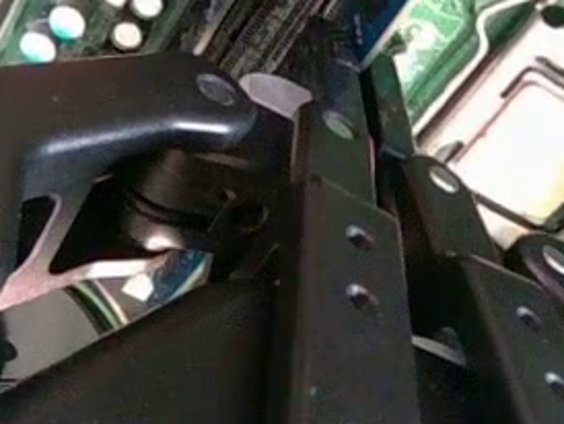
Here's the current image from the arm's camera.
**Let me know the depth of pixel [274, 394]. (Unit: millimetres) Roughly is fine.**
about 75 mm

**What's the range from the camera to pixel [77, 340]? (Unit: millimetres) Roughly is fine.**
about 259 mm

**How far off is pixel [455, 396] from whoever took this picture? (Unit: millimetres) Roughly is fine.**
about 91 mm

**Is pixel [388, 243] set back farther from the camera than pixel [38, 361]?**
no

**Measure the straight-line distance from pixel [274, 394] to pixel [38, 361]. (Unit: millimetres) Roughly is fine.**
about 208 mm

